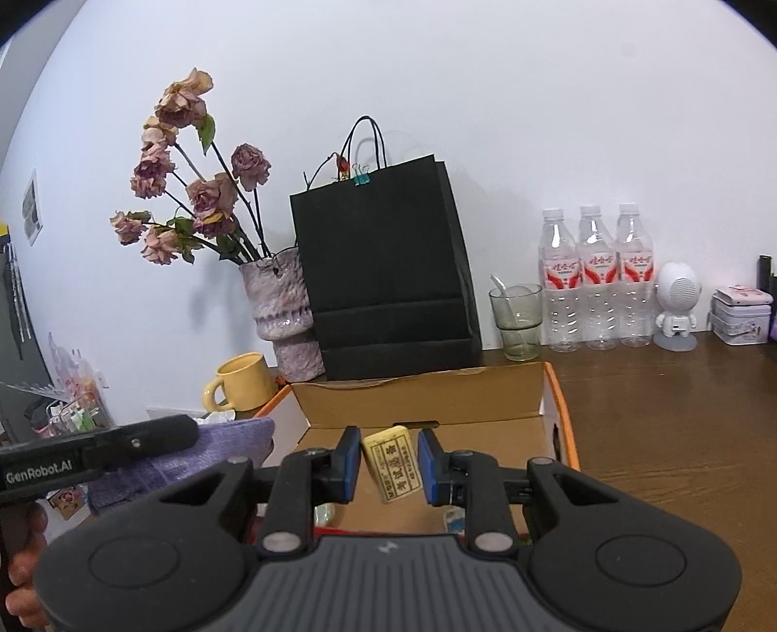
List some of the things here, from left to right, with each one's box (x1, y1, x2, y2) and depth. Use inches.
dried pink rose: [110, 211, 148, 246]; 21.3 in
dried pink rose: [130, 145, 175, 199]; 19.4 in
dried pink rose: [141, 228, 181, 265]; 19.8 in
dried pink rose: [142, 116, 178, 150]; 16.8 in
dried pink rose: [155, 68, 213, 129]; 12.6 in
dried pink rose: [186, 172, 237, 220]; 18.5 in
dried pink rose: [193, 212, 237, 238]; 19.5 in
yellow mug: [202, 352, 278, 413]; 23.3 in
dried pink rose: [231, 144, 271, 191]; 17.9 in
marbled ceramic vase: [240, 247, 324, 382]; 23.6 in
cardboard box: [259, 363, 579, 533]; 16.0 in
black paper bag: [291, 149, 481, 379]; 20.4 in
clear drinking glass: [489, 284, 542, 361]; 20.6 in
clear plastic bottle: [539, 209, 582, 352]; 19.4 in
clear plastic bottle: [578, 205, 618, 350]; 18.2 in
clear plastic bottle: [616, 203, 654, 347]; 17.2 in
white astronaut figurine: [654, 262, 701, 351]; 16.3 in

